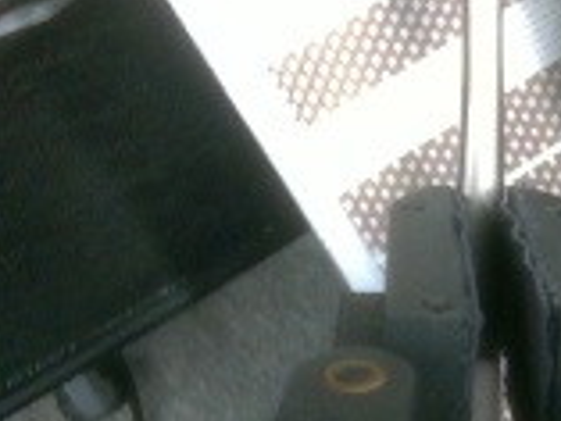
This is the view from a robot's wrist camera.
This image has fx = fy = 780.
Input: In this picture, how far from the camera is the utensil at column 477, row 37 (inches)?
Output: around 3.8 in
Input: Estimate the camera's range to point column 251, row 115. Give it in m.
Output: around 0.121 m
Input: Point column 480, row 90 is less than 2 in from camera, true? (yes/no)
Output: no
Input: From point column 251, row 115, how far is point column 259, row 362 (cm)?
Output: around 62.7 cm
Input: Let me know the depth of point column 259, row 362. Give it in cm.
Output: around 73.0 cm
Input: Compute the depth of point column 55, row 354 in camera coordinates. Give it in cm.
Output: around 27.6 cm
